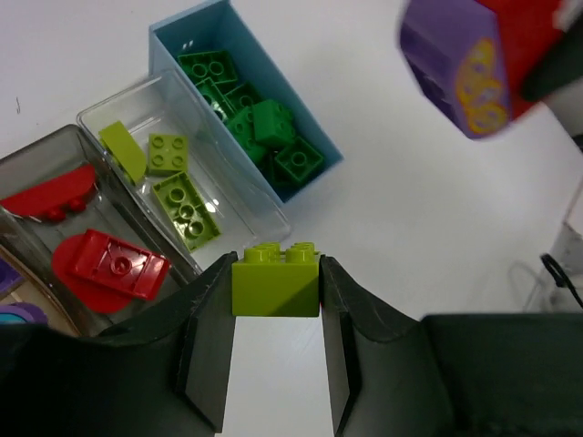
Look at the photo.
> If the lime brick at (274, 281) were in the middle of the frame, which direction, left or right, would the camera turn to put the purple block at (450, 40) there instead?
right
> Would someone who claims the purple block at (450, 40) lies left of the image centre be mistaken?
yes
